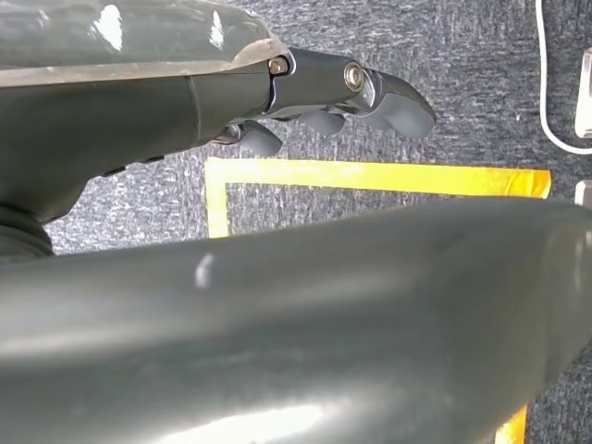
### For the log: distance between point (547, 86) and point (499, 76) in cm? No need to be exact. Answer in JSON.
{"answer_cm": 7}

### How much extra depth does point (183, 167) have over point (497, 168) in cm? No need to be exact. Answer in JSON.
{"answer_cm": 19}

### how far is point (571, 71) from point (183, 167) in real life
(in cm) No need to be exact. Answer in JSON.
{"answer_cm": 66}

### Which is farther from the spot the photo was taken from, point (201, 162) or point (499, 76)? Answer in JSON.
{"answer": "point (201, 162)"}

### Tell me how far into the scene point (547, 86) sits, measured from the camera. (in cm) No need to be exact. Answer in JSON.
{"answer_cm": 55}

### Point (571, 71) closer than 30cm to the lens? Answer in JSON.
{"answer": false}

